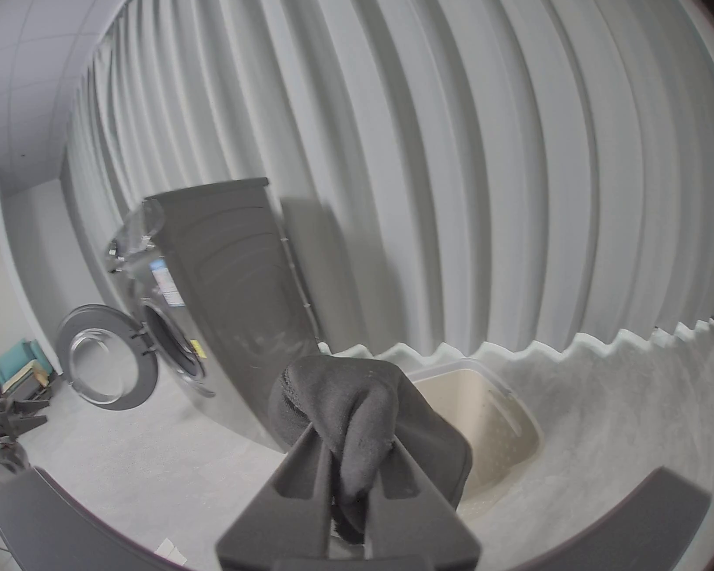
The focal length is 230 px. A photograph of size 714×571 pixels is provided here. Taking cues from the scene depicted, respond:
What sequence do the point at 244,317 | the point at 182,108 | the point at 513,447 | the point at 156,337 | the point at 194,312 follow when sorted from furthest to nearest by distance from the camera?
the point at 182,108, the point at 156,337, the point at 244,317, the point at 194,312, the point at 513,447

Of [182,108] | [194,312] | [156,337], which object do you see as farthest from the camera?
[182,108]

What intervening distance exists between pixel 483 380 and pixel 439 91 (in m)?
0.770

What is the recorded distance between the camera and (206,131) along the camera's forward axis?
81.1 cm

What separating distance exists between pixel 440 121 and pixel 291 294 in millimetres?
729

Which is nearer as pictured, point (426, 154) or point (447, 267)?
point (426, 154)

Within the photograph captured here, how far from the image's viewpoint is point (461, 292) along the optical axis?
31.50 inches

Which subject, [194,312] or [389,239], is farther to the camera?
[389,239]

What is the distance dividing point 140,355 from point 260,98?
1081 millimetres

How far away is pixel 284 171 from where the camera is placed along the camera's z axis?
0.786 m

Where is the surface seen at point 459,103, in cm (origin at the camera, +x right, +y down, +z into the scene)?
(30.8, -53.9, 53.6)

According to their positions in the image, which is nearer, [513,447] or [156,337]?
[513,447]

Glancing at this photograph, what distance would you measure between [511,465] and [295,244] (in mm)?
927

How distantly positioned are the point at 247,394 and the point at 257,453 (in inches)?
13.80

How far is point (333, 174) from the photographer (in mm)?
727

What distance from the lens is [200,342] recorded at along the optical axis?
0.455 meters

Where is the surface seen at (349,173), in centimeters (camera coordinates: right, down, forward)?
(-2.3, -39.4, 74.9)

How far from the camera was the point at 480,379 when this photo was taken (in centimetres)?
42.6

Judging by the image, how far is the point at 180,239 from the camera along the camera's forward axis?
40.3 centimetres

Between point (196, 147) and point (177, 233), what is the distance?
78.8cm

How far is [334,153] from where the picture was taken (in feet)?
2.321

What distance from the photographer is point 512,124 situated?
51.1 centimetres

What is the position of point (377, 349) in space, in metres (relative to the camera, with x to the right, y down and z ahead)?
(0.097, 0.297, 1.028)
